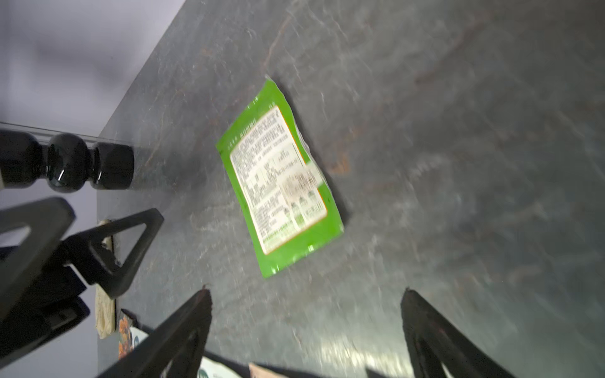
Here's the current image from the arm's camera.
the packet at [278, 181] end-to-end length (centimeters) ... 14.8
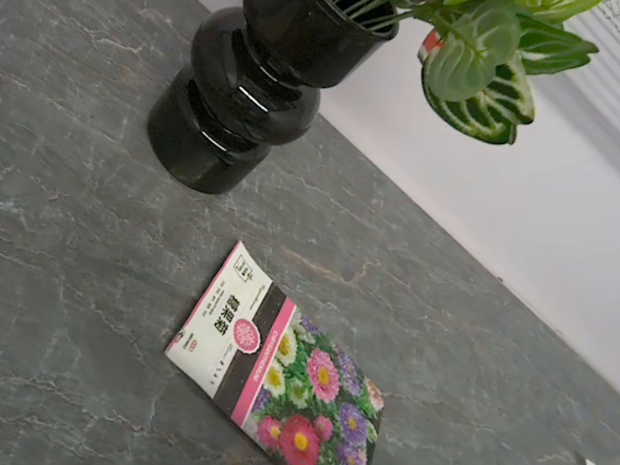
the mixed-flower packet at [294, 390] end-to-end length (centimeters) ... 17.0
